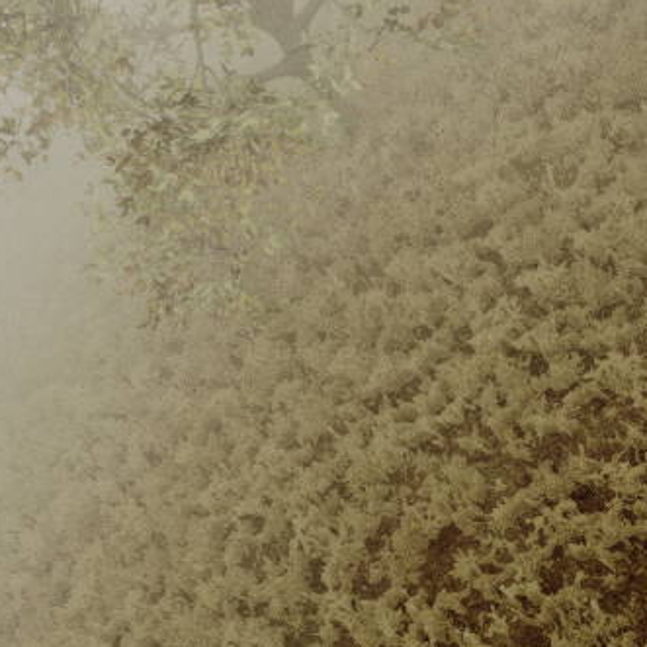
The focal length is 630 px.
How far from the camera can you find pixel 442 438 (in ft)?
23.9

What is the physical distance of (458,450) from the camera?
719 centimetres

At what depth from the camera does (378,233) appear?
957 cm

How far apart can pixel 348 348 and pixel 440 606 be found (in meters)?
3.47

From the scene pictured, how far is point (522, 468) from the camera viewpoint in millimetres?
6652

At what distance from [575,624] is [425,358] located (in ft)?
11.2

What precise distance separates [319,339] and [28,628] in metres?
6.06

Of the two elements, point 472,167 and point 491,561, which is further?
point 472,167

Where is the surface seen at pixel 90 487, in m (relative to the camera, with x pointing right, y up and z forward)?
(-3.95, -2.79, 10.12)

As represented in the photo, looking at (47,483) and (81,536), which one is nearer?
(81,536)

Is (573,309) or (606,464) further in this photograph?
(573,309)

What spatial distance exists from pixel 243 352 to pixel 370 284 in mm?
2200

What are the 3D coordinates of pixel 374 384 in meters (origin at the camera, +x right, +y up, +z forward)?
(0.61, -0.78, 7.88)

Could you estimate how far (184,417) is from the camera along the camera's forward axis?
10.5 meters

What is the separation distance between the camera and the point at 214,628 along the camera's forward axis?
7.26 meters

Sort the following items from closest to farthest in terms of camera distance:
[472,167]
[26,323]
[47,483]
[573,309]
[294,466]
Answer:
[573,309] < [294,466] < [472,167] < [47,483] < [26,323]

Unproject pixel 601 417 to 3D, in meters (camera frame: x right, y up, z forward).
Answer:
(2.76, -0.97, 6.52)

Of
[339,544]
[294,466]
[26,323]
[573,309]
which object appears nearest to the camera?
[339,544]

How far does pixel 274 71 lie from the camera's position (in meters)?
10.1

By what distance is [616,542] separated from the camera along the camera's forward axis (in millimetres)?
5711

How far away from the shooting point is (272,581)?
740cm

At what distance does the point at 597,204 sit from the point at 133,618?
7869 mm

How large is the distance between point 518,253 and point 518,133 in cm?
263
